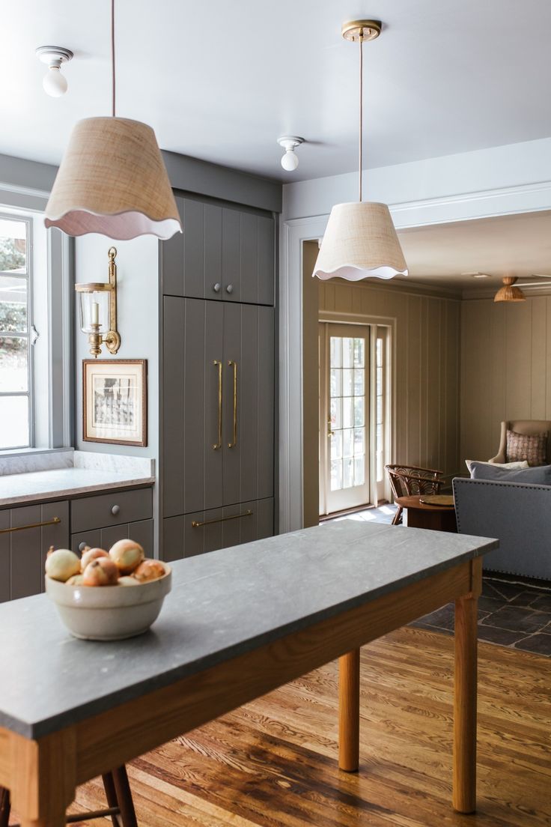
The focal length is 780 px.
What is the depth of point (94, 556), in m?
1.640
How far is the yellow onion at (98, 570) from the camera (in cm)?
153.2
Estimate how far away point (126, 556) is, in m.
1.608
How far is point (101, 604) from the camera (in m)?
1.546
